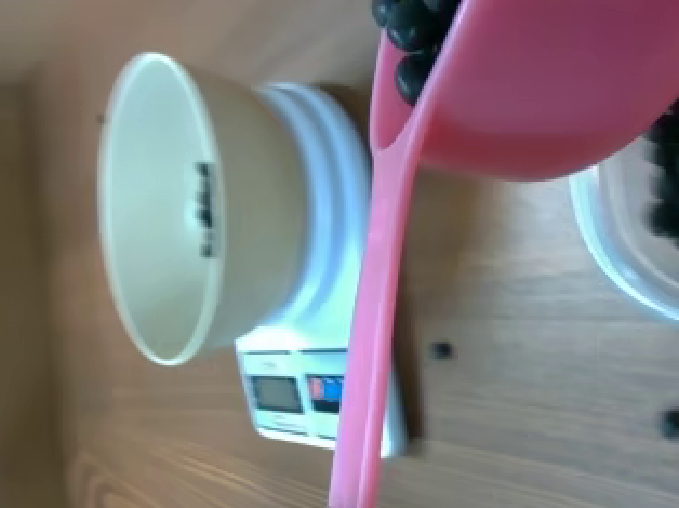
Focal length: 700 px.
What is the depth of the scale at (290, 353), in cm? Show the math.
Actual size ≈ 21.9 cm
Opposite edges: (287, 440), (320, 91)
Size in the image = √((320 − 287)² + (440 − 91)²) = 351 px
Distance = focal length × actual size / size in the image = 700 × 21.9 / 351 = 43.7 cm
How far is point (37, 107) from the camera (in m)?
1.004
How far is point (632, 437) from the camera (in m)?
0.274
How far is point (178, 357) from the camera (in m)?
0.373
